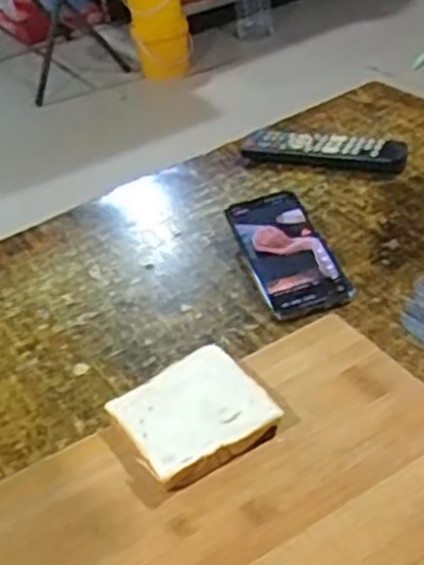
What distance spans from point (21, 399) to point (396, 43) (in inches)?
70.02

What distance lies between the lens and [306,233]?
0.724 metres

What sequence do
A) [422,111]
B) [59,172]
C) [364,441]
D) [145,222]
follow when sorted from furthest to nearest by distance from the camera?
[59,172] > [422,111] > [145,222] > [364,441]

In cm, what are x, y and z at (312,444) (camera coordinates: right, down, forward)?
(6.9, 11.2, 52.7)

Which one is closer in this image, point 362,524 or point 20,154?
point 362,524

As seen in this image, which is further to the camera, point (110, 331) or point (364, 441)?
point (110, 331)

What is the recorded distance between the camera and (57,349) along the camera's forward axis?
67.6cm

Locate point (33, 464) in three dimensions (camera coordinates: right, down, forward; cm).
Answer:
(-12.8, 13.1, 56.0)

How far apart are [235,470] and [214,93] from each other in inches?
75.43

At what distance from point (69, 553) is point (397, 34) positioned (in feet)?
6.275

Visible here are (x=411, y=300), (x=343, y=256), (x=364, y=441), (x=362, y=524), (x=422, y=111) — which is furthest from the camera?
(x=422, y=111)

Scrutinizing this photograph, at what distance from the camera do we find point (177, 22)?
238.5cm

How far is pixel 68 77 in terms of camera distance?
2528 mm

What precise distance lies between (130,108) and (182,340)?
1.852m

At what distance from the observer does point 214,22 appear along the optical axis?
264.8 centimetres

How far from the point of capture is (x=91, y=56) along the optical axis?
2.575 m

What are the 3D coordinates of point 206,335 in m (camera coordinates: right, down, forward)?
(-0.004, 0.046, 0.666)

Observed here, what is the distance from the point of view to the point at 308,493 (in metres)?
0.494

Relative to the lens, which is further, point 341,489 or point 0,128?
point 0,128

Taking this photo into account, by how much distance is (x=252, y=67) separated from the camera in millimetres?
2239

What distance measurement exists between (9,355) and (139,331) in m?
0.113

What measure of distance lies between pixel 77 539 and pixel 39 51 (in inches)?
93.97

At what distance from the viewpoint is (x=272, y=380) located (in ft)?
1.914
